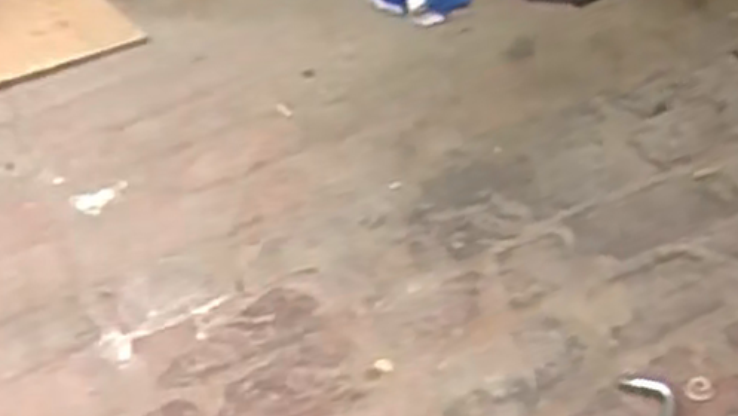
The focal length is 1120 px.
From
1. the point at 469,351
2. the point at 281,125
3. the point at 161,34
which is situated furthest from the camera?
the point at 161,34

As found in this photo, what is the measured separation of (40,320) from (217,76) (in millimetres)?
538

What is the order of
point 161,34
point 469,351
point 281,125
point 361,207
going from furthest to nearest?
point 161,34 > point 281,125 > point 361,207 > point 469,351

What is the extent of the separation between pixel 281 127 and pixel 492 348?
1.790ft

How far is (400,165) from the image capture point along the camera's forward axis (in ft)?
4.877

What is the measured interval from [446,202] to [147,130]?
54.4cm

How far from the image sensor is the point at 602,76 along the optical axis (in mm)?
1547

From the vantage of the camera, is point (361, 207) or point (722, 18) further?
point (722, 18)

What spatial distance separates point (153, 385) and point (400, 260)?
0.318 m

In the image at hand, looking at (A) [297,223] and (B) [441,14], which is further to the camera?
(B) [441,14]

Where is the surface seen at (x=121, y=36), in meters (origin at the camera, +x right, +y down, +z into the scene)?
(-0.424, -0.293, 1.904)

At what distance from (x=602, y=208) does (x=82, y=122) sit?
0.864 metres

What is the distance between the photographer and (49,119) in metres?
1.786

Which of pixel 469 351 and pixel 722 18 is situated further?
pixel 722 18

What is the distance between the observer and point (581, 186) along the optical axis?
4.532 feet

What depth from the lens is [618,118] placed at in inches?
57.73

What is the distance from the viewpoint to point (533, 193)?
1.399m

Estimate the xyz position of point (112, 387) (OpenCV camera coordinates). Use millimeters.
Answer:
(-280, 194, 1233)

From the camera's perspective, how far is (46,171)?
1.614 m

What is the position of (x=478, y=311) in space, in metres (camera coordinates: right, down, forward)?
(0.122, 0.114, 1.237)

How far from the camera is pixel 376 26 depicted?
1820mm

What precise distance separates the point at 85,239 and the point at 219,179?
0.192m

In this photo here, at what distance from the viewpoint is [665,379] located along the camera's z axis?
108.5 centimetres
